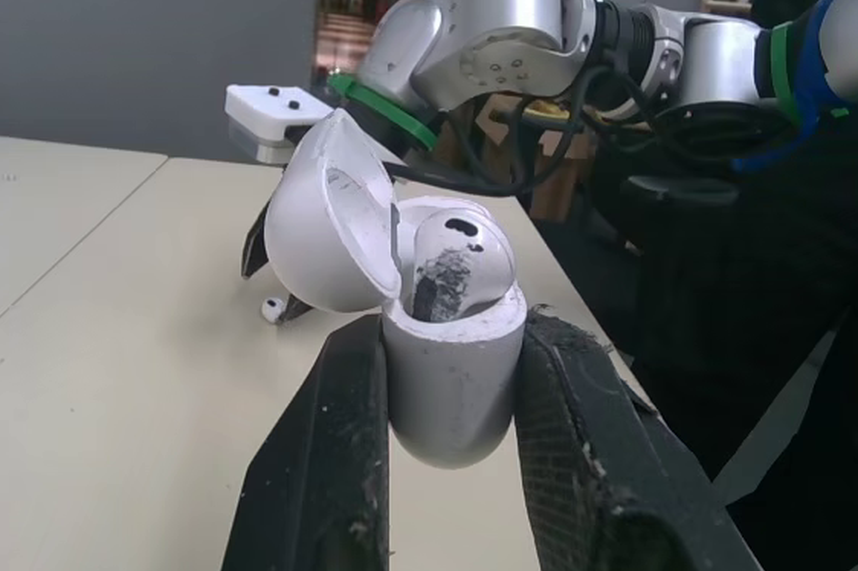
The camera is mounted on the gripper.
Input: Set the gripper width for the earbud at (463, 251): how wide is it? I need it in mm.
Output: About 14 millimeters.
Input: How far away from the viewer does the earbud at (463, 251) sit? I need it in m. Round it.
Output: About 0.08 meters.
